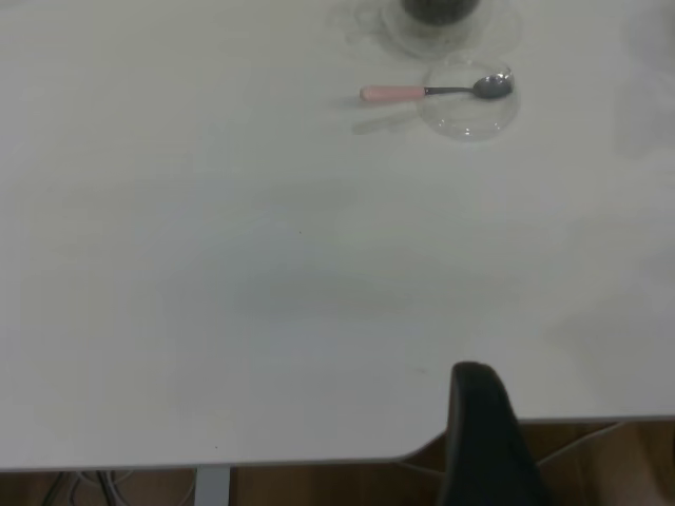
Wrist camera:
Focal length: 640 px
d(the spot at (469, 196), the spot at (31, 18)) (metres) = 0.437
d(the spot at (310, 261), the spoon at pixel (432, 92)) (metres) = 0.194
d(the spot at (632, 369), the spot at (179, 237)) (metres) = 0.348
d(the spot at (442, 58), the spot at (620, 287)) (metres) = 0.253
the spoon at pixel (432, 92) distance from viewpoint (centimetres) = 56.7
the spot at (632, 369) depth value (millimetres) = 460
